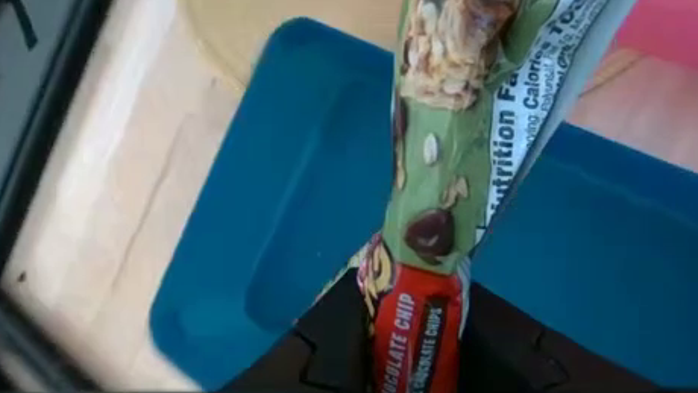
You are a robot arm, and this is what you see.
1. In this image, which is closer: the blue tray at <302, 235> or the point at <436, 72>?
The point at <436, 72>.
2. Range to the point at <88, 269>? Answer in centimeters.
About 37.3 centimetres.
3. i need the depth for the greenish-red granola bar at <471, 99>
Answer in centimeters.
About 6.8 centimetres.
4. Depth check: which is nearer the camera, the point at <355, 137> or the point at <345, 278>?
The point at <345, 278>.
5. Check whether the distance from the camera to the point at <569, 381> exceeds 12 centimetres. Answer yes or no.
No.
6. What distance is the point at <251, 307> from the camera at? Answer in centimeters.
About 30.2 centimetres.
